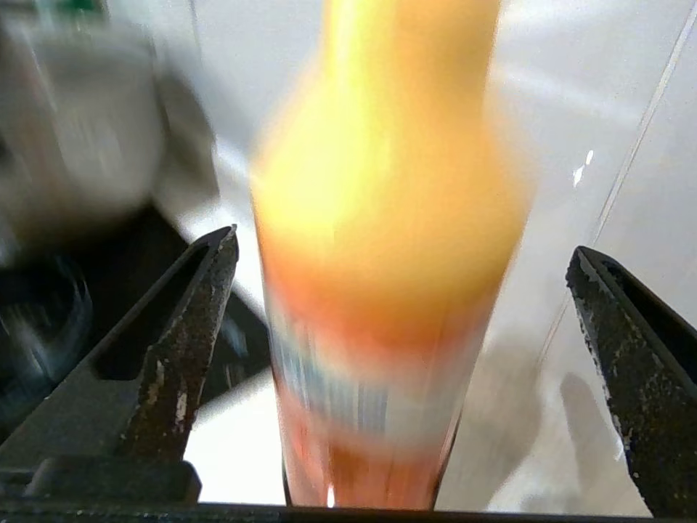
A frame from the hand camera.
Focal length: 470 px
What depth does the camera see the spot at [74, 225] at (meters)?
Approximately 0.355 m.

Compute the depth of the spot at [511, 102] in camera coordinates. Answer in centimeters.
That's 20.4 cm.

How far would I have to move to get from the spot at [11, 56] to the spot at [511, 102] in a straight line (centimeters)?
roughly 37.1 cm

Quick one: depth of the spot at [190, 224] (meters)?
The depth is 0.426 m.

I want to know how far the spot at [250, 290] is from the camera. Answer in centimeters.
I'd say 36.1 cm.

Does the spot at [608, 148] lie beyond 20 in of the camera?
nope

